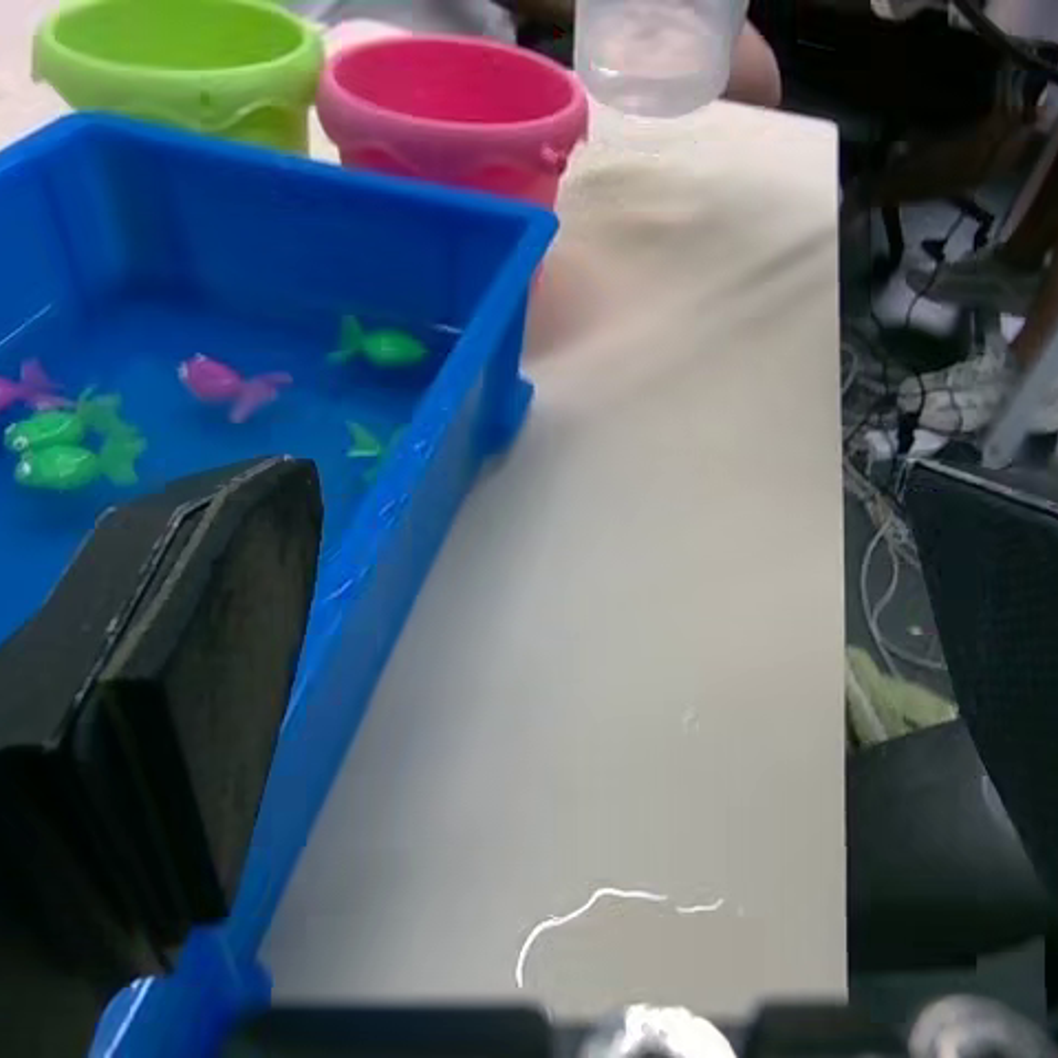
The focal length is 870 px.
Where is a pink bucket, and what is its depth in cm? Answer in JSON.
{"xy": [413, 89], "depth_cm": 40.1}
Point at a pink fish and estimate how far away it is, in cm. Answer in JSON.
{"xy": [212, 380], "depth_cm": 31.8}
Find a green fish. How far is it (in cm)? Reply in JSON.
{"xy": [380, 347], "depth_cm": 33.6}
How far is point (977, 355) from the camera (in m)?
1.299
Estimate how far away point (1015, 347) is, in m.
1.240
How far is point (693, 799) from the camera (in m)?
0.249
